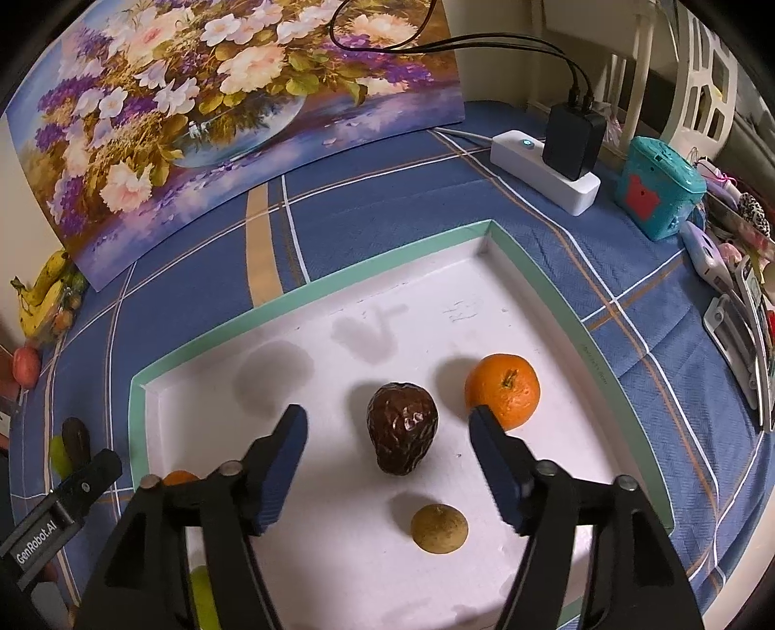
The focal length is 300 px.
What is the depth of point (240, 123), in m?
0.242
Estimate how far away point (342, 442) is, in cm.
15.8
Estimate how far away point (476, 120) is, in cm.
32.6
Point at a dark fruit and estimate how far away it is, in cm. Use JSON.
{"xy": [402, 416], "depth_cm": 13.2}
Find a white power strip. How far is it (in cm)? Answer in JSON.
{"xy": [515, 151], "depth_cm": 23.4}
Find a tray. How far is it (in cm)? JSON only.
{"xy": [415, 313], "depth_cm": 19.0}
